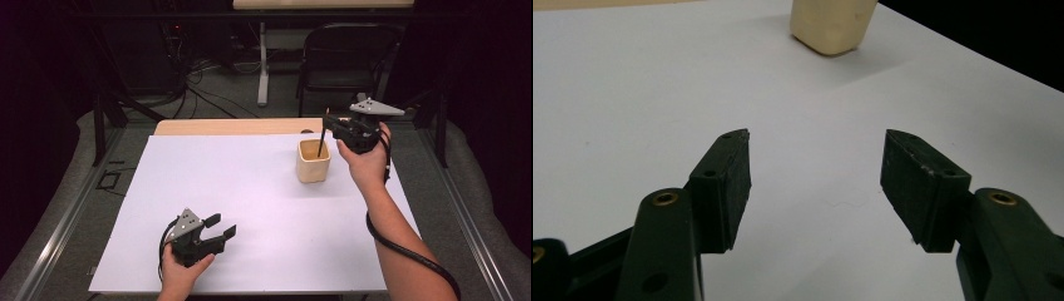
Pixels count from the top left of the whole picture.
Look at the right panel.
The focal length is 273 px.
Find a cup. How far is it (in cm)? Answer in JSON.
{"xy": [832, 25], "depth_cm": 31.1}
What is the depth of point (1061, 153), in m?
0.29
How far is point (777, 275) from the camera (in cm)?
15.2
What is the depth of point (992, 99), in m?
0.35
